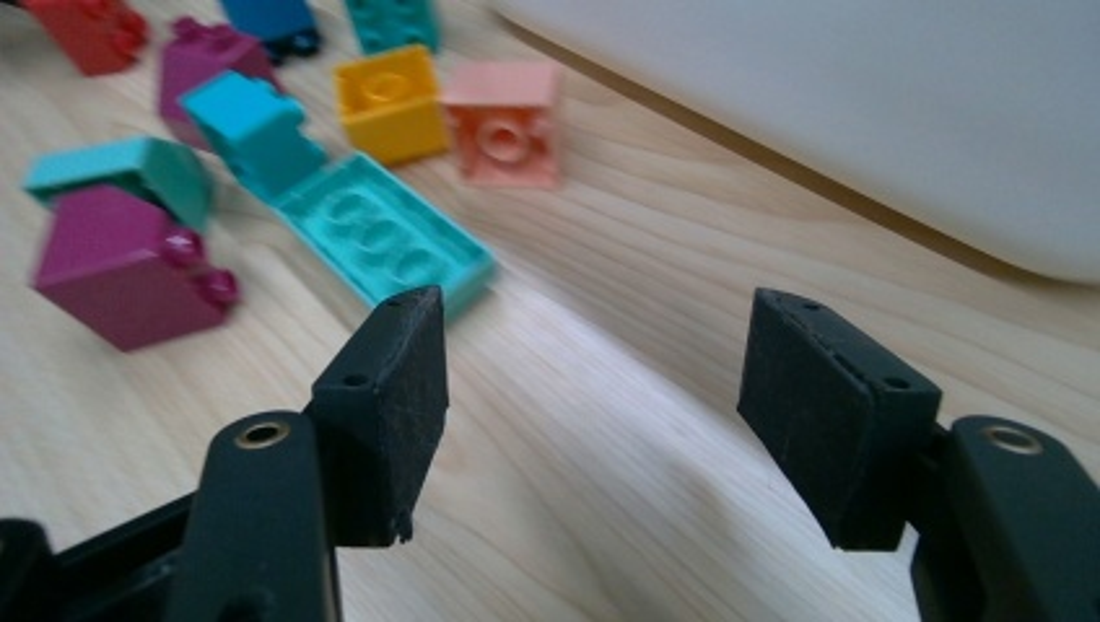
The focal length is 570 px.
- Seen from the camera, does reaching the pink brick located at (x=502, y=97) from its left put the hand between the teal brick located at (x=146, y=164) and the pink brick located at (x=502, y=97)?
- Yes.
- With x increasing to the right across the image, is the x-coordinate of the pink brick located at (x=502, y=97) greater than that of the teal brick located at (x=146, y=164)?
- Yes.
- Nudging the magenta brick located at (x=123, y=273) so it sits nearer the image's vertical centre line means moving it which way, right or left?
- Right.
